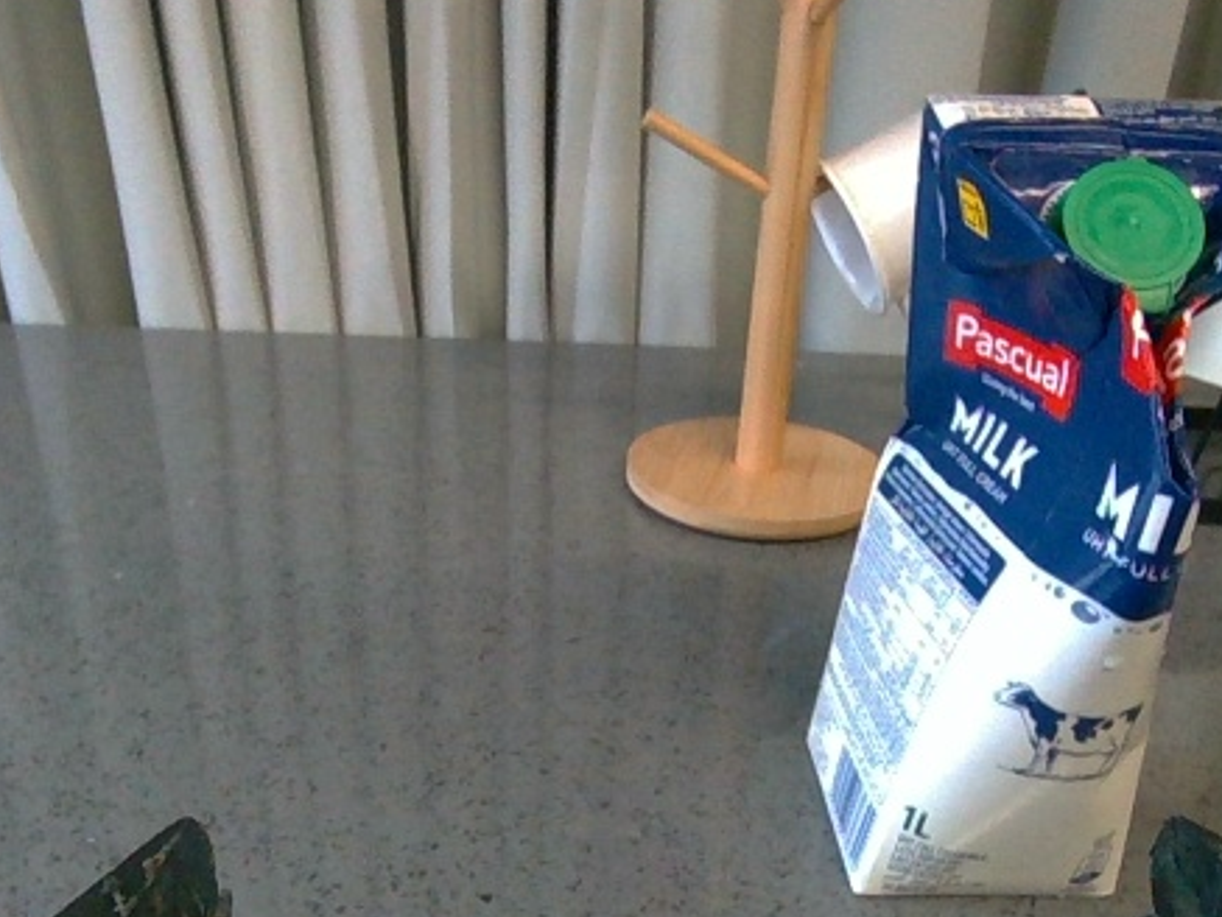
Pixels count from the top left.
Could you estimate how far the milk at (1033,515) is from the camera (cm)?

~24.8 cm

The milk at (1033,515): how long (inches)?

~7.7 in

